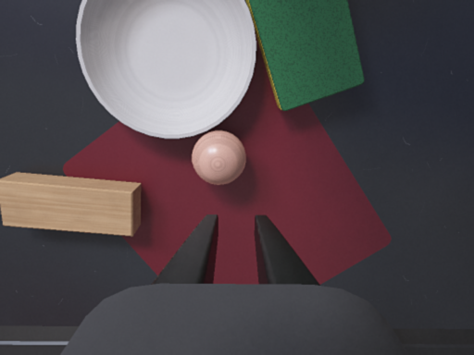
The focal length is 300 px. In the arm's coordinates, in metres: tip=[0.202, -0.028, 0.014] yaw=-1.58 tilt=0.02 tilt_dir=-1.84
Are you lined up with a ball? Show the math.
Ball: at (218, 157)
Where the gripper would land: (234, 172)
Gap right in the image ≈ -0.013 m
Gap up in the image ≈ 0.014 m
Image right, in the arm's axes = (cos(yaw), sin(yaw)) = (cos(-1.58), sin(-1.58)) = (-0.009, -1.000)
Image up, in the arm's axes = (-sin(yaw), cos(yaw)) = (1.000, -0.009)
Move = gap right × image right + gap up × image up = -0.013 × (-0.009, -1.000) + 0.014 × (1.000, -0.009) = (0.014, 0.013) m
Target = tip + move = (0.202, -0.028) + (0.014, 0.013) = (0.216, -0.015) m
Distance to move = √(0.014² + 0.013²) = 0.019 m
Lined up (within 0.02 m)? 0.019 < 0.02, so yes
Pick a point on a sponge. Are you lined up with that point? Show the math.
Sponge: at (306, 48)
Where the gripper would land: (234, 172)
Gap right in the image ≈ 0.056 m
Gap up in the image ≈ 0.098 m
Image right, in the arm's axes = (cos(yaw), sin(yaw)) = (cos(-1.58), sin(-1.58)) = (-0.009, -1.000)
Image up, in the arm's axes = (-sin(yaw), cos(yaw)) = (1.000, -0.009)
Move = gap right × image right + gap up × image up = 0.056 × (-0.009, -1.000) + 0.098 × (1.000, -0.009) = (0.097, -0.057) m
Target = tip + move = (0.202, -0.028) + (0.097, -0.057) = (0.299, -0.085) m
Distance to move = √(0.097² + (-0.057)²) = 0.113 m
Lined up (within 0.02 m)? 0.113 ≥ 0.02, so no
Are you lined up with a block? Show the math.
Block: at (70, 203)
Where the gripper would land: (234, 172)
Gap right in the image ≈ -0.146 m
Gap up in the image ≈ -0.034 m
Image right, in the arm's axes = (cos(yaw), sin(yaw)) = (cos(-1.58), sin(-1.58)) = (-0.009, -1.000)
Image up, in the arm's axes = (-sin(yaw), cos(yaw)) = (1.000, -0.009)
Move = gap right × image right + gap up × image up = -0.146 × (-0.009, -1.000) + (-0.034) × (1.000, -0.009) = (-0.033, 0.146) m
Target = tip + move = (0.202, -0.028) + (-0.033, 0.146) = (0.169, 0.118) m
Distance to move = √((-0.033)² + 0.146²) = 0.150 m
Lined up (within 0.02 m)? 0.150 ≥ 0.02, so no
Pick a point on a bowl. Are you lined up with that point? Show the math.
Bowl: at (167, 61)
Where the gripper would land: (234, 172)
Gap right in the image ≈ -0.059 m
Gap up in the image ≈ 0.087 m
Image right, in the arm's axes = (cos(yaw), sin(yaw)) = (cos(-1.58), sin(-1.58)) = (-0.009, -1.000)
Image up, in the arm's axes = (-sin(yaw), cos(yaw)) = (1.000, -0.009)
Move = gap right × image right + gap up × image up = -0.059 × (-0.009, -1.000) + 0.087 × (1.000, -0.009) = (0.088, 0.058) m
Target = tip + move = (0.202, -0.028) + (0.088, 0.058) = (0.290, 0.030) m
Distance to move = √(0.088² + 0.058²) = 0.105 m
Lined up (within 0.02 m)? 0.105 ≥ 0.02, so no
